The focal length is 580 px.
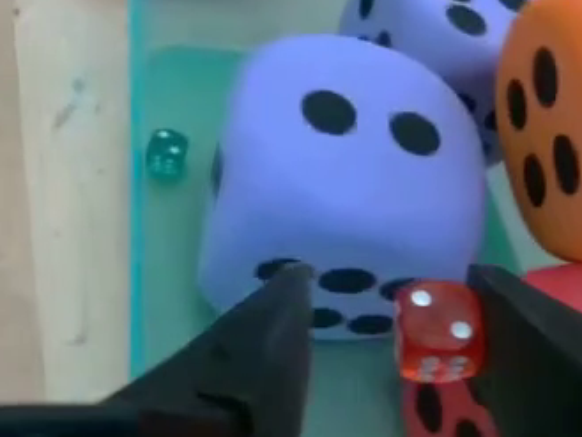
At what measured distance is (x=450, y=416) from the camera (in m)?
0.18

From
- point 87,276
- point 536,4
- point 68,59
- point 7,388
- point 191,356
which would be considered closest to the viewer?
point 191,356

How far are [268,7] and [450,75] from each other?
0.11 metres

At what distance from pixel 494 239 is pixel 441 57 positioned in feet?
0.33

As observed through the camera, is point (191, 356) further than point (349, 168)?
No

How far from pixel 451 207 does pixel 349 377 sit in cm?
8.2

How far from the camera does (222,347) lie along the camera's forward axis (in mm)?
73

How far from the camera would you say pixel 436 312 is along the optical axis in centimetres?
9.8

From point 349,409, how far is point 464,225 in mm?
83

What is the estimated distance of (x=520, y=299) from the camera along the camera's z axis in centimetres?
8.6

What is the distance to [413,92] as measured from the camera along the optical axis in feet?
0.59

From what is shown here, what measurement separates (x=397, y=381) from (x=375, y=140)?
99 mm

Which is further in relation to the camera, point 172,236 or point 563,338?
point 172,236

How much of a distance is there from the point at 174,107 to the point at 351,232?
0.439 ft

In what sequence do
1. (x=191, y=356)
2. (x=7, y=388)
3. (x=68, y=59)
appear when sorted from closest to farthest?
1. (x=191, y=356)
2. (x=7, y=388)
3. (x=68, y=59)

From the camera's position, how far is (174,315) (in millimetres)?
208

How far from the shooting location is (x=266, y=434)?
0.237 feet

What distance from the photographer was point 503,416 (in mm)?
90

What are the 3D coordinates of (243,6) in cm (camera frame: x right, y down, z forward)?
(-2.2, -10.0, 26.9)

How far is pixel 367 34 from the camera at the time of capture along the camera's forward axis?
238 millimetres

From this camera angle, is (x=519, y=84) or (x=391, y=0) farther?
(x=391, y=0)

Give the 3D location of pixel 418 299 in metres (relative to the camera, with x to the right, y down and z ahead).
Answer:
(0.022, 0.014, 0.100)

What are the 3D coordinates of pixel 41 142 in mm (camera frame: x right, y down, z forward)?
(-97, -30, 232)
